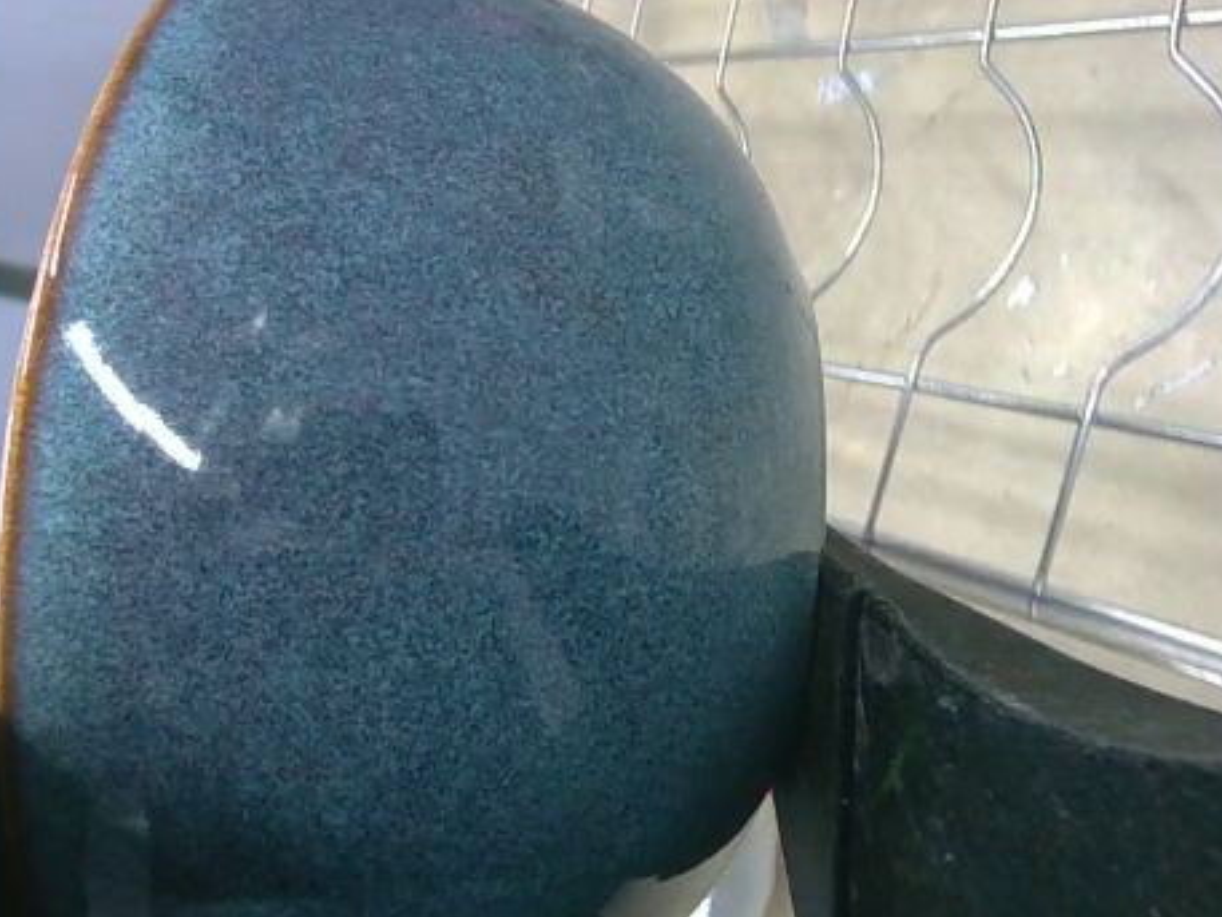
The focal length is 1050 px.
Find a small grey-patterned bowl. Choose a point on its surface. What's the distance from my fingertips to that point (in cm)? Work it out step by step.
Where the fingertips would meet: at (485, 465), depth: about 15.0 cm
Small grey-patterned bowl: at (413, 493), depth: about 7.8 cm
Ahead = object depth - fingertip depth = 7.8 - 15.0 = -7.2 cm
Right of the fingertips: about -0.5 cm
Down from the fingertips: about -0.5 cm
Straight-line distance = sqrt(ahead^2 + right^2 + down^2) = sqrt((-7.2)^2 + (-0.5)^2 + (-0.5)^2) = 7.2 cm
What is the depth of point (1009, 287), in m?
0.267
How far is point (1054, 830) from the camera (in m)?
0.064
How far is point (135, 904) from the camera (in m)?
0.079
